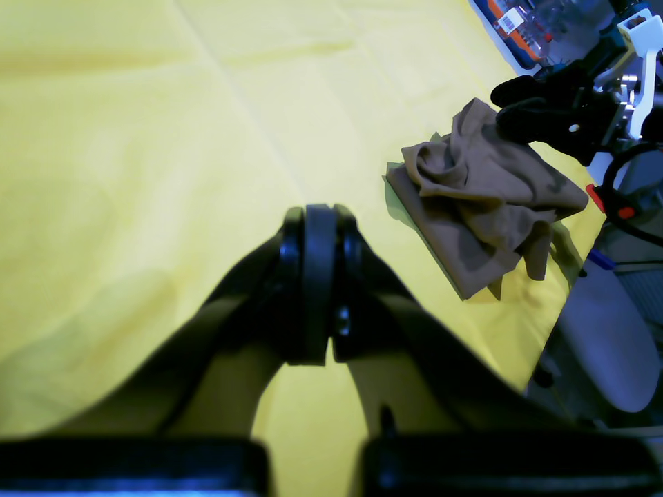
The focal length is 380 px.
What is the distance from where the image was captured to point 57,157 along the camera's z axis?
0.19m

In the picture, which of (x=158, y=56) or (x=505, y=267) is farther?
(x=505, y=267)

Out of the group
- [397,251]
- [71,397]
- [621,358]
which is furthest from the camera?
[621,358]

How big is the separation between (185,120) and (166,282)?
0.12 meters

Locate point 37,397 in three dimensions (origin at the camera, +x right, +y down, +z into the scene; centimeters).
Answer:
(-12.6, 6.4, 15.3)

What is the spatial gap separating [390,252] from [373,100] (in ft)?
0.59

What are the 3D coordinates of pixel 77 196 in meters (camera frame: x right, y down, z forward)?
(-0.134, -0.028, 0.192)

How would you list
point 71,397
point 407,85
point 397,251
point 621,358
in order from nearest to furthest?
point 71,397
point 397,251
point 407,85
point 621,358

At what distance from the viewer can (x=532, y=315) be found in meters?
0.42

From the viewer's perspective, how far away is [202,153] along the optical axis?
245 millimetres

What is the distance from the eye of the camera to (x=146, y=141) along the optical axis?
22.6 cm

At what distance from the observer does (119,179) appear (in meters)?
0.21

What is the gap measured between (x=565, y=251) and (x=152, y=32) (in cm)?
55.1

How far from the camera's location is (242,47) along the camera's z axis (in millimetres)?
309

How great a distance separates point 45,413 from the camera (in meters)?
0.15

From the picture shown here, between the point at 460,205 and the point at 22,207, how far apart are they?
343mm

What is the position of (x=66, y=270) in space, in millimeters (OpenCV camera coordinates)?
(-130, 11, 176)

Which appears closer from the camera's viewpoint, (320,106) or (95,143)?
(95,143)

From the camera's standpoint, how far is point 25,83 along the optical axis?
197 mm

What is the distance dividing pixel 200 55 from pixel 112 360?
0.731 ft

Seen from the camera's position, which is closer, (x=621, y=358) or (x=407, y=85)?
(x=407, y=85)

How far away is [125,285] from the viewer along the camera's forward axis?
0.19m

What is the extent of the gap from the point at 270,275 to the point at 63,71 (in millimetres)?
218
